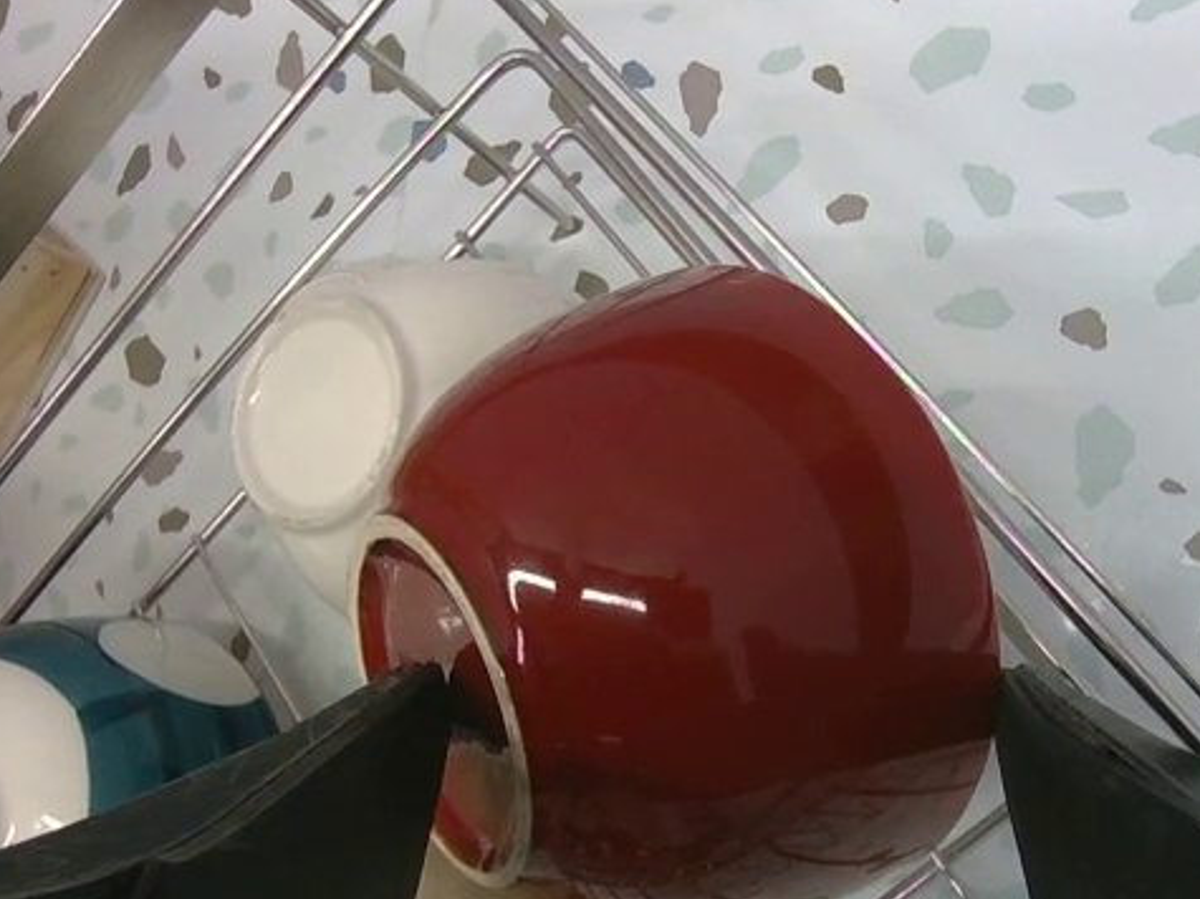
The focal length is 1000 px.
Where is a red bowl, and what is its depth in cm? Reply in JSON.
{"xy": [675, 536], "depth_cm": 12.6}
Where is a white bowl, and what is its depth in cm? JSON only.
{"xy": [367, 347], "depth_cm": 21.4}
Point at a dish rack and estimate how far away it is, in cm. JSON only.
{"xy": [648, 195], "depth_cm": 26.5}
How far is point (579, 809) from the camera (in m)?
0.131
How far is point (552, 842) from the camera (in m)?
0.134
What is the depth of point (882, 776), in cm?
13.8
